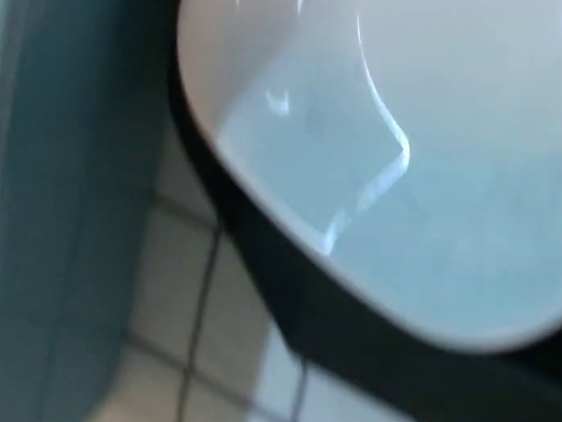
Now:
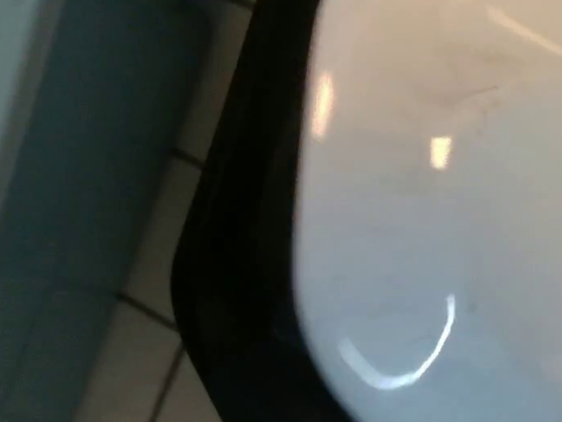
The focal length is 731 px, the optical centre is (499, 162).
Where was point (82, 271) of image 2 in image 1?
[111, 183]
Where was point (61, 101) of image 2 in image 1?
[51, 13]
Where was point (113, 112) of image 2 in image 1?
[110, 25]
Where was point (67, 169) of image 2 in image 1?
[73, 81]
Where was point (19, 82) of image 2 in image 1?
out of view
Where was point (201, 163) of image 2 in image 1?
hidden
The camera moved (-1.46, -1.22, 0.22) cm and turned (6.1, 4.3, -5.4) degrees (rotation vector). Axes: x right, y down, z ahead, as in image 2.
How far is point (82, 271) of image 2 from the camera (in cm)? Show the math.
Match in image 1: (111, 183)
Lens distortion: small
Without the rotation = (111, 183) rotated by (-6.1, -4.3, 5.4) degrees = (31, 223)
Shift in x = 31 − 82 = -51 px
Pixels from centre = 31 − 499 = -468 px
Depth = (focal length × move right − pixels from centre × move ahead) / shift = (731 × (-1.46) − (-468) × 0.22) / (-51) = (-1067.26 − (-102.96)) / (-51) = -964.3 / (-51) = 18.9 cm
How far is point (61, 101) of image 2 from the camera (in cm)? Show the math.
Match in image 1: (51, 13)
Lens distortion: small
Without the rotation = (51, 13) rotated by (-6.1, -4.3, 5.4) degrees = (-5, 42)
Shift in x = -5 − 61 = -66 px
Pixels from centre = -5 − 499 = -504 px
Depth = (focal length × move right − pixels from centre × move ahead) / shift = (731 × (-1.46) − (-504) × 0.22) / (-66) = (-1067.26 − (-110.88)) / (-66) = -956.38 / (-66) = 14.5 cm
